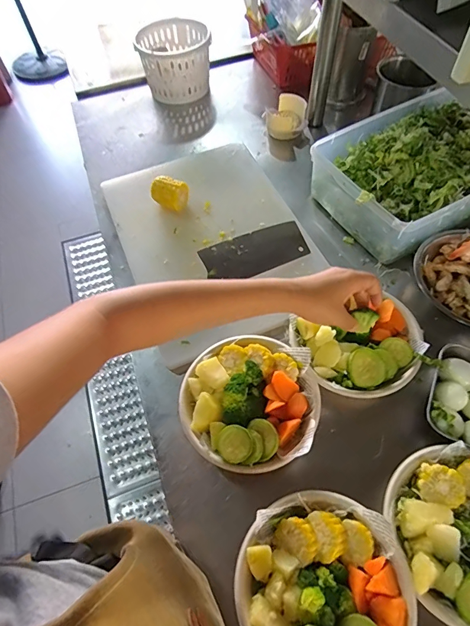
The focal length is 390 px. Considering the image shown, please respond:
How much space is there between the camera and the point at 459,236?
0.633 meters

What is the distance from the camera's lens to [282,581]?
1.355ft

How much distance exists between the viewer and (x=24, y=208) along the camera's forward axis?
1690 millimetres

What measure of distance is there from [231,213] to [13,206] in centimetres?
135.6

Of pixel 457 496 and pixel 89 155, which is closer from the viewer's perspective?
pixel 457 496

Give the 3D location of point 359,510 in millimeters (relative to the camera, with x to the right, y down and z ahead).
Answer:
(142, 226, 445)

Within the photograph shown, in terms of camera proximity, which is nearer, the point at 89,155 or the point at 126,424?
the point at 89,155

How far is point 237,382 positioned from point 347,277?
19.8 centimetres

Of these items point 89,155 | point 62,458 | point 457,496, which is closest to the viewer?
point 457,496

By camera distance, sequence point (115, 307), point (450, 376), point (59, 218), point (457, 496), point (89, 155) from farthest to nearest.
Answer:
point (59, 218) → point (89, 155) → point (450, 376) → point (457, 496) → point (115, 307)

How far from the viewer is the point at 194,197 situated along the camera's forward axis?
2.369 ft

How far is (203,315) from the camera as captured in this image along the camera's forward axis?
38.4cm

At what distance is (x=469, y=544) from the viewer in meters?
0.441

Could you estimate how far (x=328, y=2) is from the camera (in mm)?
685

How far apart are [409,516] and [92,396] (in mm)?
1134

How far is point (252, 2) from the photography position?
35.13 inches

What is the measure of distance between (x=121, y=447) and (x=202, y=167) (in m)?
0.944

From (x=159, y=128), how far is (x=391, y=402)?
73.7 cm

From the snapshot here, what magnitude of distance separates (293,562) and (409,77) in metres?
0.926

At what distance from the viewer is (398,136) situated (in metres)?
0.692

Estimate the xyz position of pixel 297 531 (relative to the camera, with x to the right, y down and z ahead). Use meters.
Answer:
(0.070, 0.245, 0.437)

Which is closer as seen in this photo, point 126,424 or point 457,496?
point 457,496

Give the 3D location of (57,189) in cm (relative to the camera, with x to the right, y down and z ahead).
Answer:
(-80.1, -55.8, 175.2)
